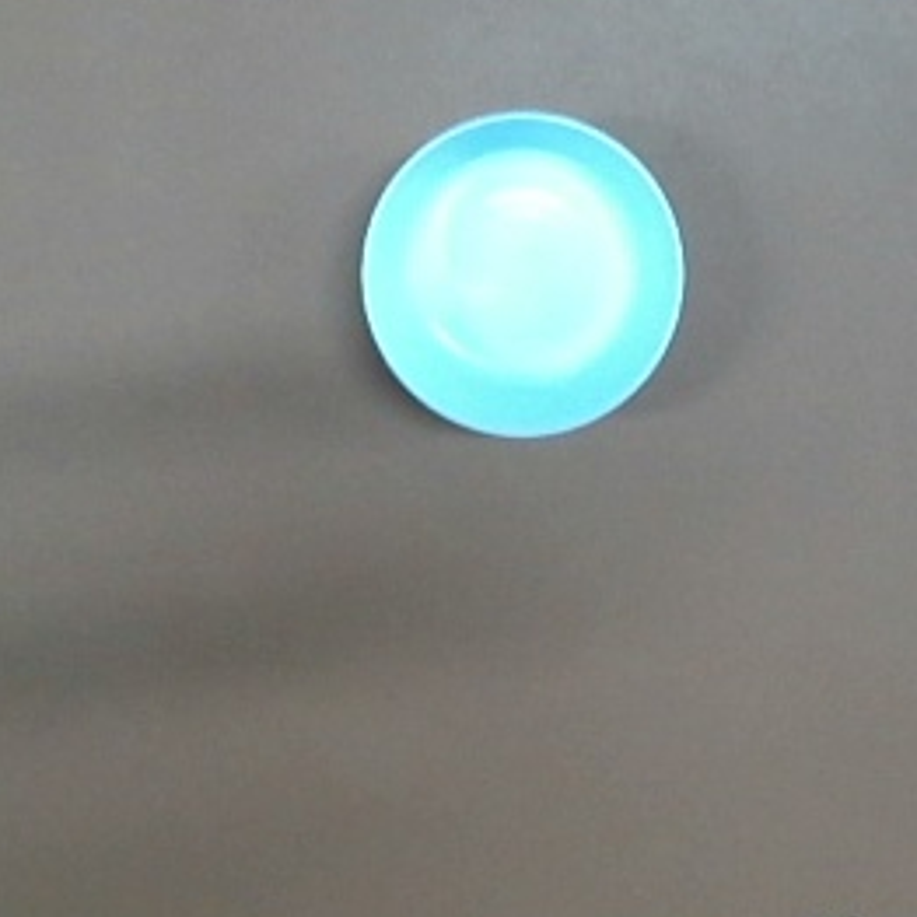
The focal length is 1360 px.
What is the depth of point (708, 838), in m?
0.596
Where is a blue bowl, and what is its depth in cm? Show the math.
Pixel: (519, 278)
Edges: (521, 113), (521, 439)
Apparent size = 439 - 113 = 326 px
True size ≈ 12.6 cm
Distance from the camera = focal length × true size / apparent size = 1360 × 12.6 / 326 = 52.6 cm
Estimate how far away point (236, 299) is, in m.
0.549
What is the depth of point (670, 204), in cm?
53.8
